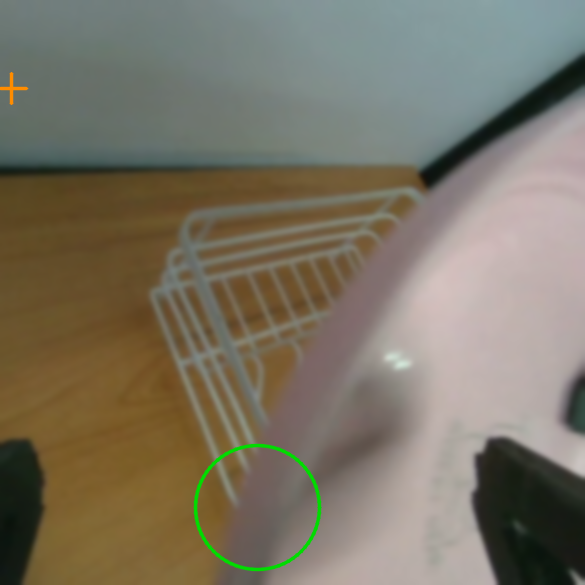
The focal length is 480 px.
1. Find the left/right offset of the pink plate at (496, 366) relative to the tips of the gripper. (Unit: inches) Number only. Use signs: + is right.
+2.5
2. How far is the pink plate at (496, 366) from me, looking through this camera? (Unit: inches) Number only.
4.8
